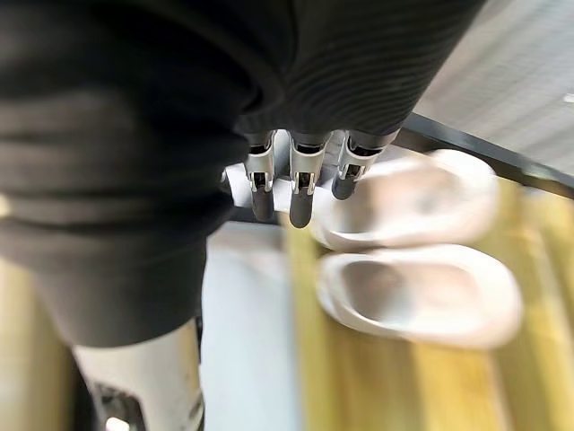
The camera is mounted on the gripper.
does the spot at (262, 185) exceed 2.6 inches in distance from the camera Yep.
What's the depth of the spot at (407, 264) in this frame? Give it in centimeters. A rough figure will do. About 29 centimeters.
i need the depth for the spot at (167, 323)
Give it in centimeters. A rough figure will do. About 6 centimeters.
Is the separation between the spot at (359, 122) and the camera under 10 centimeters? Yep.
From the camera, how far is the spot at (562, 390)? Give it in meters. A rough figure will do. About 0.32 meters.
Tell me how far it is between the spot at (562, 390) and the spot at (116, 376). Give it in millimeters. About 489 millimeters.
